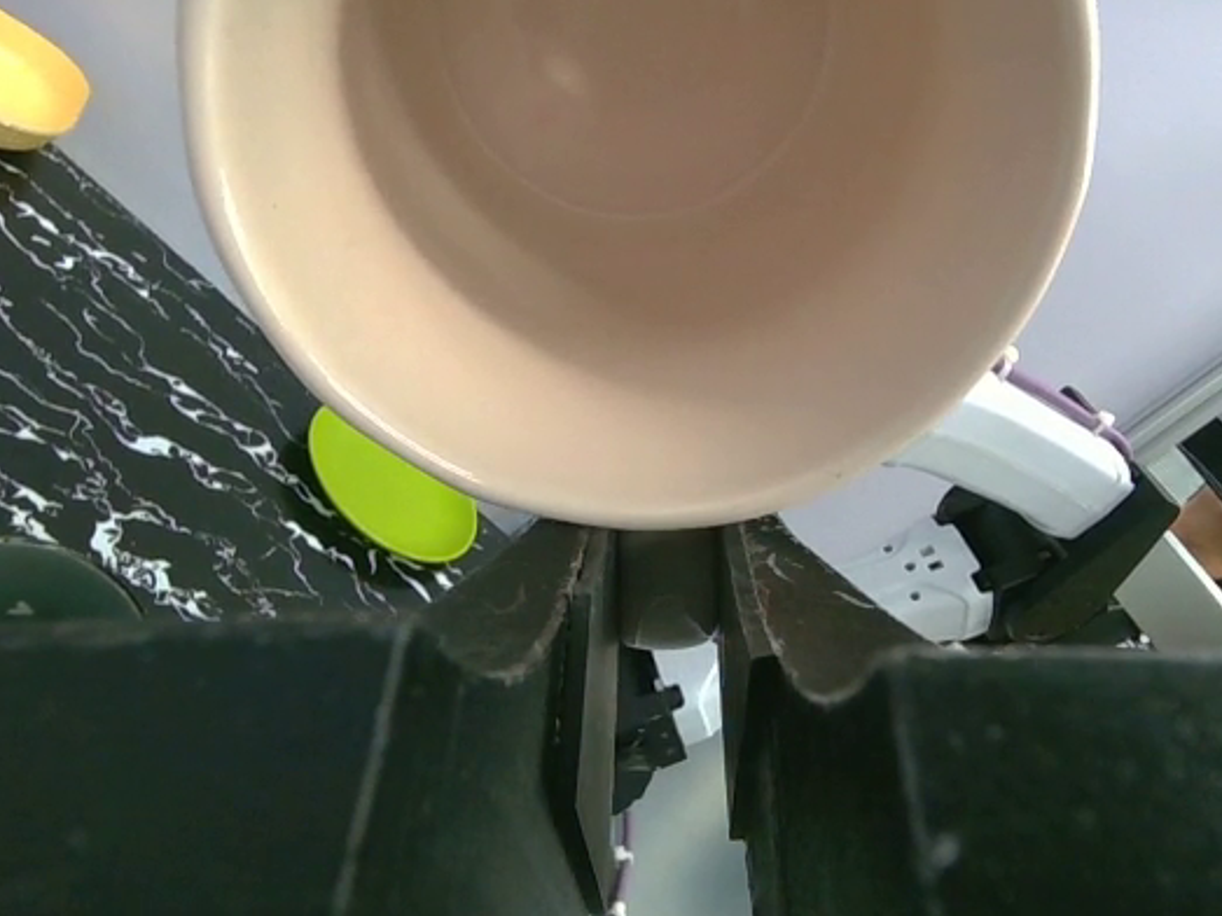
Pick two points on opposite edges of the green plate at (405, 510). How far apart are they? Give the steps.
Actual size ≈ 13.8 cm
Edges: (309, 449), (466, 547)
Size in pixels = sqrt((466 - 309)^2 + (547 - 449)^2) = 185 px
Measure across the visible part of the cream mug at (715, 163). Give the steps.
Actual size ≈ 8.7 cm
Edges: (192, 163), (1087, 163)
Size in pixels = 1087 - 192 = 895 px
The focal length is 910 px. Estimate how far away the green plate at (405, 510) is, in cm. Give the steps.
Depth = focal length * actual size / size in pixels = 910 * 13.8 / 185 = 67.9 cm
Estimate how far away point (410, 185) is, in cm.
10.9
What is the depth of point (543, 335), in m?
0.12
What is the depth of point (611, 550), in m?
0.11
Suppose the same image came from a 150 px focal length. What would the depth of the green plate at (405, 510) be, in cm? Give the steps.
Depth = focal length * actual size / size in pixels = 150 * 13.8 / 185 = 11.2 cm
